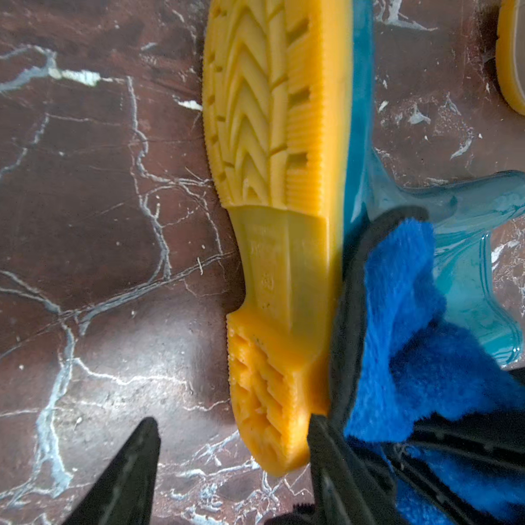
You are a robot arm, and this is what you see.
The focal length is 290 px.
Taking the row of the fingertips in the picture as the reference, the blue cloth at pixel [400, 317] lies above it.
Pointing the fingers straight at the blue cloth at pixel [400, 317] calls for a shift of 63 mm right and 20 mm up.
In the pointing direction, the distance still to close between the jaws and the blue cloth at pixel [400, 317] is 27 mm.
